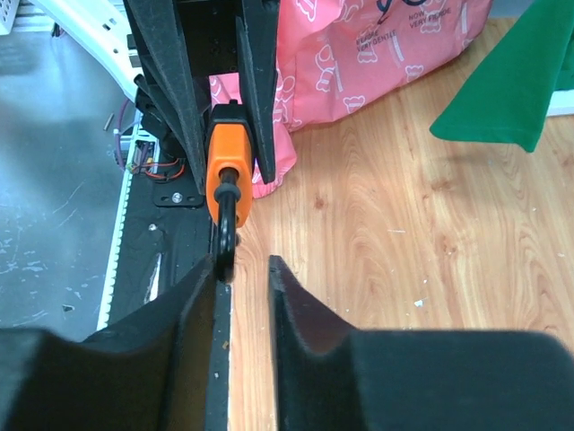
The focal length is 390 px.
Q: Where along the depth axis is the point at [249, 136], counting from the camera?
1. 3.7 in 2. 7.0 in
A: 2.
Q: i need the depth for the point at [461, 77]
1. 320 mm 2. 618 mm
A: 2.
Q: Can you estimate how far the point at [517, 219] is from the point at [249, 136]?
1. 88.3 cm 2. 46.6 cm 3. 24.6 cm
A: 2.
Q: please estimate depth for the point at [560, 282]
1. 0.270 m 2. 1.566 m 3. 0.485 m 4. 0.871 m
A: 3.
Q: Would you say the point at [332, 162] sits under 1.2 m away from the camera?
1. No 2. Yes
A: 2.
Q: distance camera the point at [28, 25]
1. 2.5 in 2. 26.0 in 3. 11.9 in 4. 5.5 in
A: 2.
